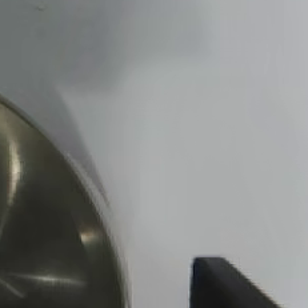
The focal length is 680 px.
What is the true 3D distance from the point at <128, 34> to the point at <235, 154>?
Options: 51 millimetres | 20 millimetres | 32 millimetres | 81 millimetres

81 millimetres

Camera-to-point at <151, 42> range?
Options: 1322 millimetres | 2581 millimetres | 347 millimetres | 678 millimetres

347 millimetres

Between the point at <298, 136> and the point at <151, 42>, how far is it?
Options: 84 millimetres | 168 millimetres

84 millimetres

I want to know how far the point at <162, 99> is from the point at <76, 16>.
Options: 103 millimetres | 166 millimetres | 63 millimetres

63 millimetres

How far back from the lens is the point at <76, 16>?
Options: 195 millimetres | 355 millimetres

355 millimetres

